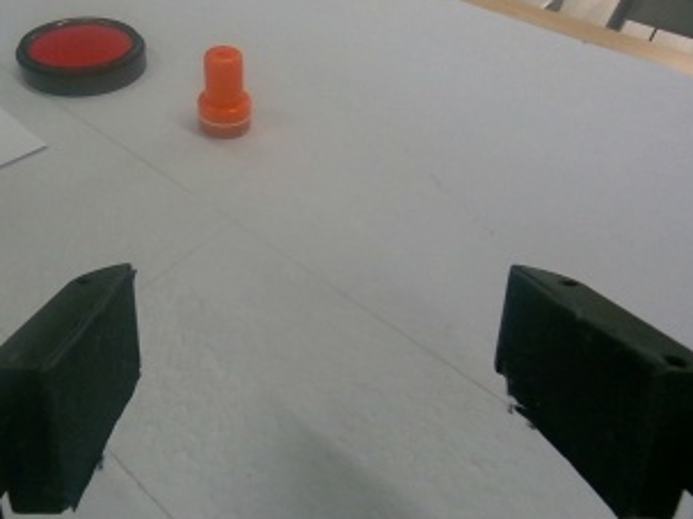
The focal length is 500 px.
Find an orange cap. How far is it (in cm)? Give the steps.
Position in the image: (225, 101)
Edges: (225, 46), (225, 136)
Apparent span = 136 − 46 = 90 px
True span ≈ 4.0 cm
Distance = focal length × true span ÷ apparent span = 500 × 4.0 ÷ 90 = 22.2 cm
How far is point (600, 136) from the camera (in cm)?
26.2
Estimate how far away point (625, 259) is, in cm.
20.4
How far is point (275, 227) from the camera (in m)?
0.205
